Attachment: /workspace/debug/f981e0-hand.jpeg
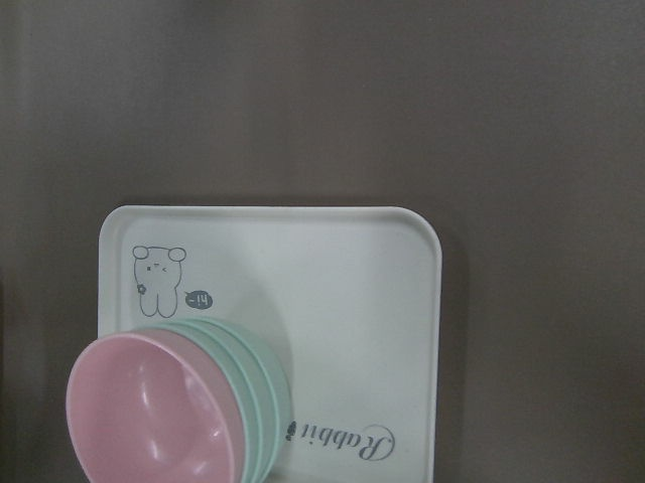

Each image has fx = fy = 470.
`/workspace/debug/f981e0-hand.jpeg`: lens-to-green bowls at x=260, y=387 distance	12.2 in
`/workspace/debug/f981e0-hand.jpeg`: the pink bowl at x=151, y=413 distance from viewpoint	13.6 in
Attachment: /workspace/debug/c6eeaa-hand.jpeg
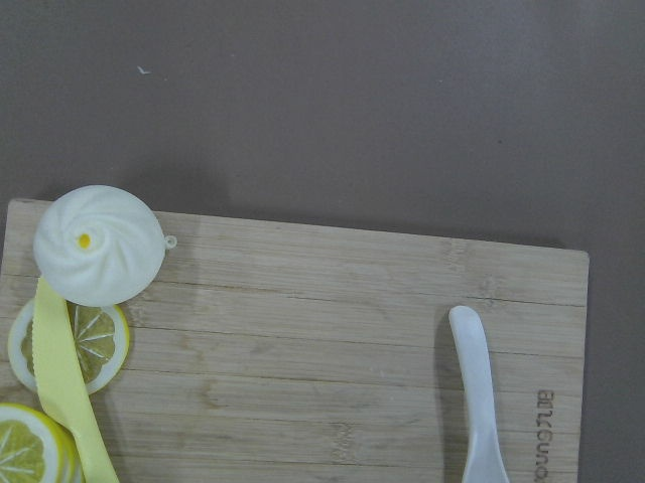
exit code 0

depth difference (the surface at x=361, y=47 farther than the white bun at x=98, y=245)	3.0 in
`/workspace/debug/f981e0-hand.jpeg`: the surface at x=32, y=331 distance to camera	18.9 in
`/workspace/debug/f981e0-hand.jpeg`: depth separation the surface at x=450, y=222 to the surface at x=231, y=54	2.5 in
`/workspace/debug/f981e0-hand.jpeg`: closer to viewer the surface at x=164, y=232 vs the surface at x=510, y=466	the surface at x=510, y=466
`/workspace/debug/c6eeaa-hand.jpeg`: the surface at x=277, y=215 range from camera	10.9 in
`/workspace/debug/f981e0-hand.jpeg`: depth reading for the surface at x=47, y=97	18.3 in
